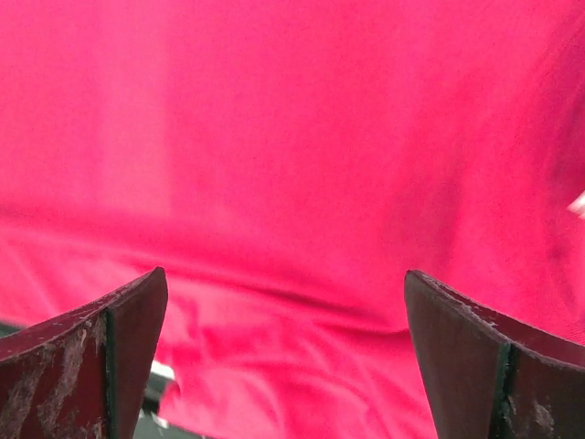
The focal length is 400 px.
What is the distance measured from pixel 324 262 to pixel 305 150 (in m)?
0.061

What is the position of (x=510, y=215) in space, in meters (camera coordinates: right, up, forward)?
(0.100, 0.002, 0.179)

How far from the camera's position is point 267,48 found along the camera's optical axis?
0.195 meters

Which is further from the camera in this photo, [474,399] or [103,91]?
[103,91]

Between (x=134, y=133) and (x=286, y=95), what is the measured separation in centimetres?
9.6

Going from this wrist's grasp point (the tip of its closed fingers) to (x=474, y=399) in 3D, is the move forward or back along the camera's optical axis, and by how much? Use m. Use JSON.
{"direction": "back", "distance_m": 0.058}

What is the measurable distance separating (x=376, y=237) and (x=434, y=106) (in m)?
0.068

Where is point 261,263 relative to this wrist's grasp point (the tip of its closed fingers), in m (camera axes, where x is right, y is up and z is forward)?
(-0.015, -0.004, 0.078)

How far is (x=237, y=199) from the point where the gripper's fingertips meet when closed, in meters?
0.085

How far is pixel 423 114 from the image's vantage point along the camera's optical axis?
0.592ft

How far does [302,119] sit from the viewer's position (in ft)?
0.653

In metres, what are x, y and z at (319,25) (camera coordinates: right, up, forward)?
(0.013, 0.091, 0.185)

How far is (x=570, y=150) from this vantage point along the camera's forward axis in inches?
6.48

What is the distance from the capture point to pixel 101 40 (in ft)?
0.733

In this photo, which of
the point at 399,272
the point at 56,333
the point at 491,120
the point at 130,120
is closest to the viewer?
the point at 56,333

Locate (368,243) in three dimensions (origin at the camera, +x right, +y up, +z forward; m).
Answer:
(0.039, -0.013, 0.204)

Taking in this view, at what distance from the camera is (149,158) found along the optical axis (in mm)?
233

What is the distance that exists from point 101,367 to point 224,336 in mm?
155

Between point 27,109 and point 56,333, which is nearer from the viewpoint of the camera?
point 56,333

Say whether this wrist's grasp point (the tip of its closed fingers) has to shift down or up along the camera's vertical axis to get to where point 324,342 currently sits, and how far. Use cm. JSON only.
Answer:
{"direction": "down", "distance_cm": 4.9}

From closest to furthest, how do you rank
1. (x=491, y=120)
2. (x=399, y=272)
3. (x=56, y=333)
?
(x=56, y=333) → (x=491, y=120) → (x=399, y=272)

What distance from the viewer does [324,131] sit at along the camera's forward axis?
0.646 feet

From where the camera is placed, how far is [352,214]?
7.99 inches

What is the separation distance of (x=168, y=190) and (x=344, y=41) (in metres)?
0.128

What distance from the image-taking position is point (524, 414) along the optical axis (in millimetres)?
71

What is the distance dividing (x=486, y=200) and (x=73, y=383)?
0.567 feet

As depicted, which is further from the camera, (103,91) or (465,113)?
(103,91)
